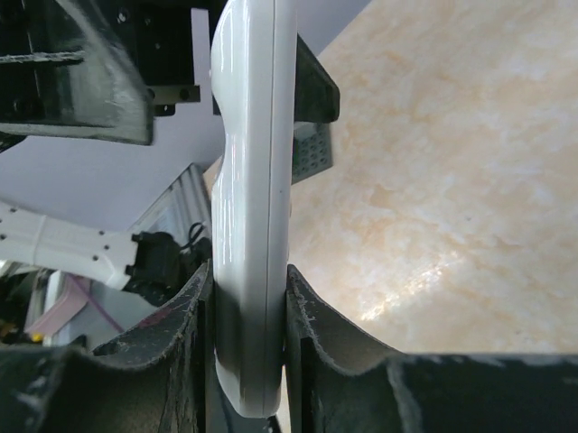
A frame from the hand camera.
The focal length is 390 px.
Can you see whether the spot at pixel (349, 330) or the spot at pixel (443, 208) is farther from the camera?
spot at pixel (443, 208)

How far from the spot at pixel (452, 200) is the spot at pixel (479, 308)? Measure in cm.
11.6

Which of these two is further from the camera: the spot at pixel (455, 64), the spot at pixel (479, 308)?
spot at pixel (455, 64)

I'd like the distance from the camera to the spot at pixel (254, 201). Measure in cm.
10.0

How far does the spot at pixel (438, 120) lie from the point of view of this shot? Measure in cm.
47.5

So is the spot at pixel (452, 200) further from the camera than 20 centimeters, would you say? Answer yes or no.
yes

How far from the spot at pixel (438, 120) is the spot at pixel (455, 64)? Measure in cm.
8.1

